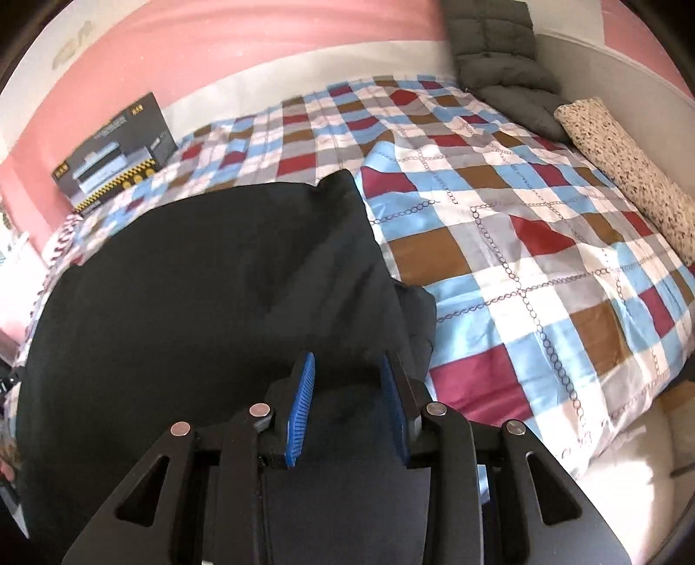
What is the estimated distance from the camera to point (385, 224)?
0.303 metres

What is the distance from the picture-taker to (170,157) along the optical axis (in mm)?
629

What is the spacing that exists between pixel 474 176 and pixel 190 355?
417 mm

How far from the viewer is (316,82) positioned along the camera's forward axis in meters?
0.672

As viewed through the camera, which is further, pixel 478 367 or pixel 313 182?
pixel 313 182

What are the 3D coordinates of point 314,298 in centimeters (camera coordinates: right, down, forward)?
(-1.7, 0.3, 14.7)

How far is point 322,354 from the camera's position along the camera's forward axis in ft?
0.420

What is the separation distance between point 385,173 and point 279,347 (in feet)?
1.078

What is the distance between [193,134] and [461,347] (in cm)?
94.9

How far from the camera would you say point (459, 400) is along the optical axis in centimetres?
17.1

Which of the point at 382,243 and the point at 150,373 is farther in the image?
the point at 382,243

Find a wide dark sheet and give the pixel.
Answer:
[196,270]

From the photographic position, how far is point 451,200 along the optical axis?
1.035ft

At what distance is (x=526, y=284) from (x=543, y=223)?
0.118 metres

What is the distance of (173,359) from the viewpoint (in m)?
0.129

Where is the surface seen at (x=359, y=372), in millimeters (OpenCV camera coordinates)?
(7, 38, 124)

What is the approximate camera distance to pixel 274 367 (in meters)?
0.126

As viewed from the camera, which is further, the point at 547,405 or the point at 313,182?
the point at 313,182
